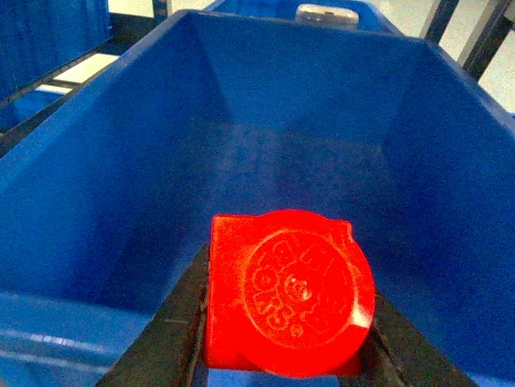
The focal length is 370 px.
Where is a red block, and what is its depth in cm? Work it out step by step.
Location: (289, 290)
Opposite edges: (208, 289), (375, 297)
Apparent size = sqrt((375 - 208)^2 + (297 - 289)^2) = 167 px
Actual size: about 3.1 cm
Distance from the camera = focal length * actual size / apparent size = 370 * 3.1 / 167 = 6.9 cm
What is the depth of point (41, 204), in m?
0.224
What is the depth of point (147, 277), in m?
0.353
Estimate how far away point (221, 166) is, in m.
0.512
